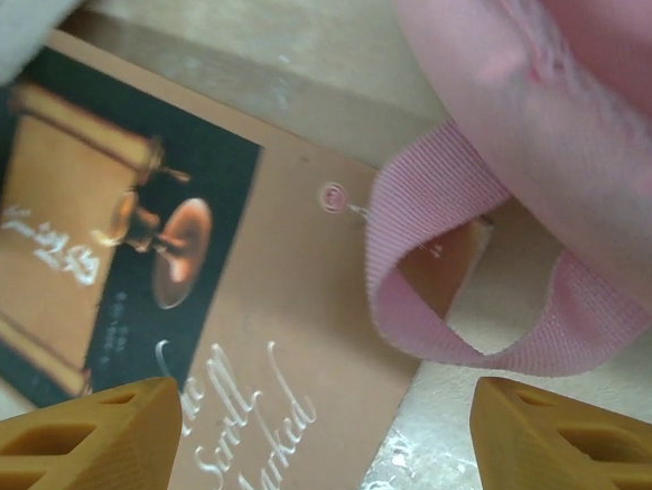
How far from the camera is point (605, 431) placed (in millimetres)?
72

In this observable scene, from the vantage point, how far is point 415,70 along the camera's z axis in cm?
12.6

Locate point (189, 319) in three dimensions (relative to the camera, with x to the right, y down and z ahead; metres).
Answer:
(-0.044, 0.024, 0.141)

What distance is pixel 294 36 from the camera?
0.456 ft

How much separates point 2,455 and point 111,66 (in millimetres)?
123

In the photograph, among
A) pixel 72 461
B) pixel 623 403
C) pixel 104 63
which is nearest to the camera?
pixel 72 461

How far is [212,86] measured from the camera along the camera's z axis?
0.495ft

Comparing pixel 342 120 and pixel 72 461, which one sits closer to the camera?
pixel 72 461

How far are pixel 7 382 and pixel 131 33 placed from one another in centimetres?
15.0

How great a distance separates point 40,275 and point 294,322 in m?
0.107

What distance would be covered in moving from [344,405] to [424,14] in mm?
98

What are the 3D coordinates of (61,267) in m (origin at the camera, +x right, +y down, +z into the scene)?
(-0.098, 0.008, 0.161)

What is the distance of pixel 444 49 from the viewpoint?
0.243 ft

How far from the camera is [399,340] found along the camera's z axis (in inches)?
4.03

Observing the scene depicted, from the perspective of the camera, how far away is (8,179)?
0.167 meters

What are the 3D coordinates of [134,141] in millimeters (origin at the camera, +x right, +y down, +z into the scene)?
(-63, -34, 143)

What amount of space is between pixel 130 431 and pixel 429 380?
0.286ft

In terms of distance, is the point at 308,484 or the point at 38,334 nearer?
the point at 308,484

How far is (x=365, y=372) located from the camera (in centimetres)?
12.0

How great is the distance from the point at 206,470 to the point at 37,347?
0.085 m

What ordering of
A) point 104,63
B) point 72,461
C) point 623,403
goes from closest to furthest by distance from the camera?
point 72,461 < point 623,403 < point 104,63

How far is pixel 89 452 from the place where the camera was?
2.49 inches
